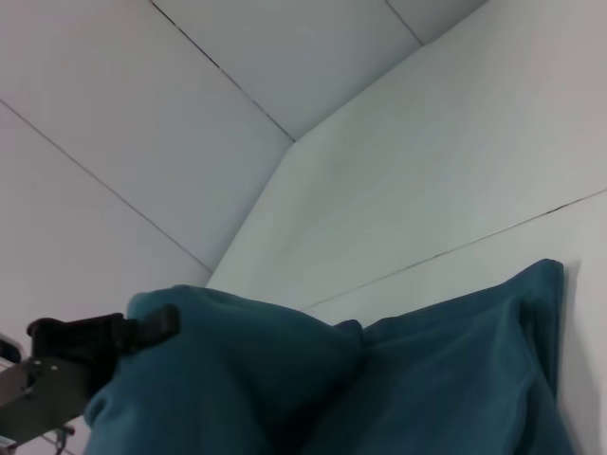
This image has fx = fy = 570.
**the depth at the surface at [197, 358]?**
389 millimeters

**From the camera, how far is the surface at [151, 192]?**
1046 millimeters

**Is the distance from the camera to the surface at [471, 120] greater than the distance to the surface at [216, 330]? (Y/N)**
Y

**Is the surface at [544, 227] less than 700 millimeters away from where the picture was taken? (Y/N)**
Y

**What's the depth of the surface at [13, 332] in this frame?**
851 millimeters

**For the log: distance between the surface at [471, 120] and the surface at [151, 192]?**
616 millimeters

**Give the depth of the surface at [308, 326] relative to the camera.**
446 millimeters

